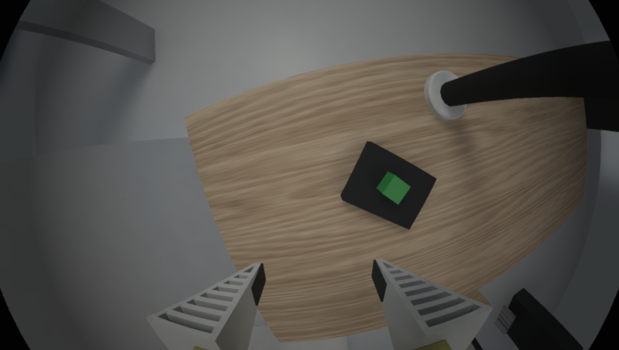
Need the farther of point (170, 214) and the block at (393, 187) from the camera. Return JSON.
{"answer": "point (170, 214)"}
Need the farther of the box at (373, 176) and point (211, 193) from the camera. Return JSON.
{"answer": "point (211, 193)"}
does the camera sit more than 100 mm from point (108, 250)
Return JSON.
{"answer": true}
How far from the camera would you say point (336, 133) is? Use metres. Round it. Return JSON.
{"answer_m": 0.32}
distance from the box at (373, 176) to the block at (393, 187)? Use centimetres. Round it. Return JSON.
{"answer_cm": 4}
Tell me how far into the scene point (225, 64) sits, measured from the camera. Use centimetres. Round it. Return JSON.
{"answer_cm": 88}
